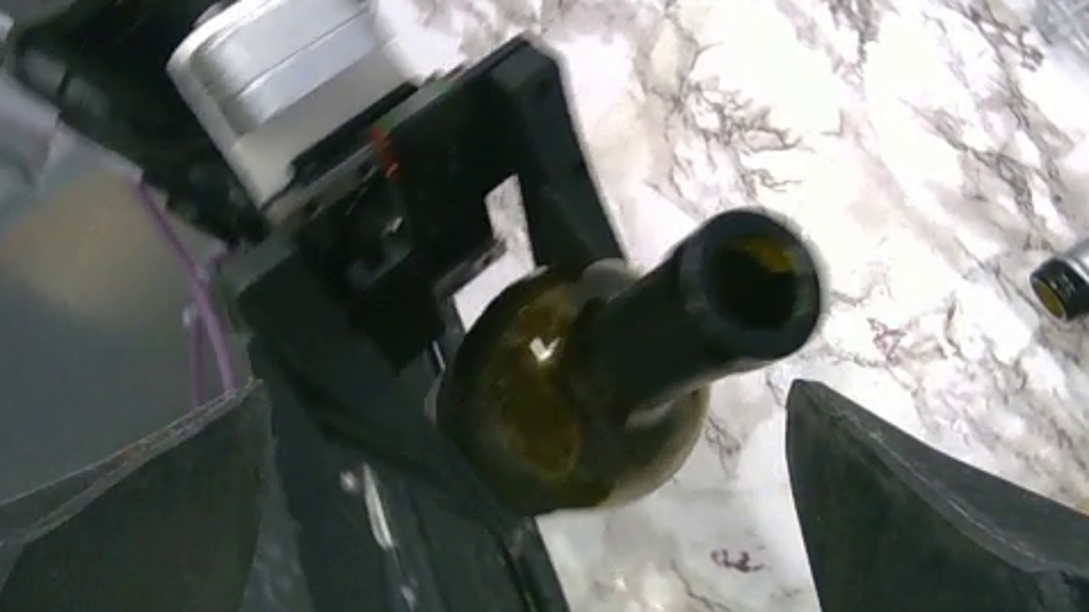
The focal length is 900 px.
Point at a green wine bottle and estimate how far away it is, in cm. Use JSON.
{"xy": [571, 391], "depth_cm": 22.9}
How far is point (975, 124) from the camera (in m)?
0.47
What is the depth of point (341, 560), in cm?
53.1
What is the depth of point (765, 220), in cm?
16.7
